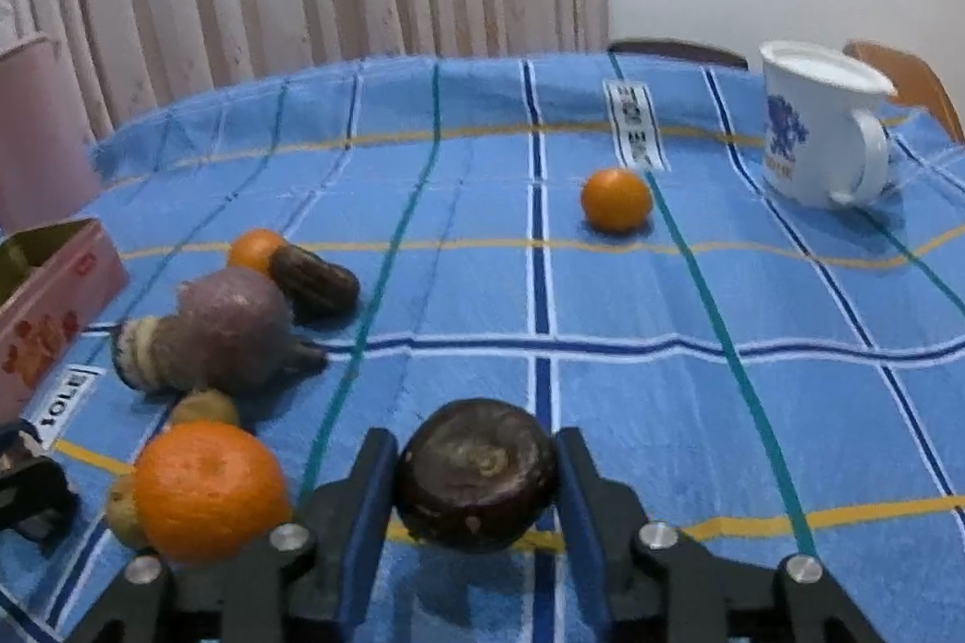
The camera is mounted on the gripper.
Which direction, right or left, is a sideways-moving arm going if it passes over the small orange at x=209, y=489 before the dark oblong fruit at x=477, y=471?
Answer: Right.
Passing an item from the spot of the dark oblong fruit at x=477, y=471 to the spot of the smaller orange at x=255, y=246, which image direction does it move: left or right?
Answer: Left.
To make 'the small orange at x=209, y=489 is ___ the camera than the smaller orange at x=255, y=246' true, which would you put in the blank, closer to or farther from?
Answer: Closer to.
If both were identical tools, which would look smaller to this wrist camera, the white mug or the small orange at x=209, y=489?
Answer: The white mug.
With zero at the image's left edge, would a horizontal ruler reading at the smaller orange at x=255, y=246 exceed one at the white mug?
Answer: No.
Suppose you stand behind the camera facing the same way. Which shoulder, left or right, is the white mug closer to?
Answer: Right.
